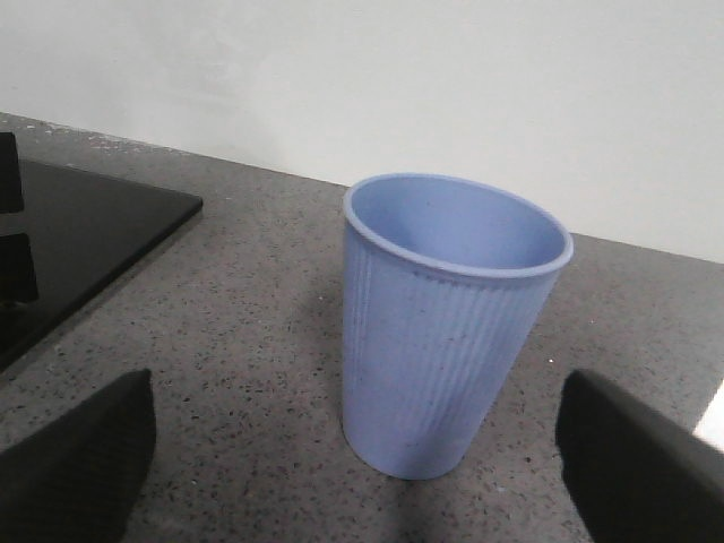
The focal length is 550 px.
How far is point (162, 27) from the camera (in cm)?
46.5
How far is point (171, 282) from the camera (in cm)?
32.2
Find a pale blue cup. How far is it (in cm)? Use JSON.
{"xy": [446, 329], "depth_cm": 16.7}
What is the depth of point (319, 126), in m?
0.47
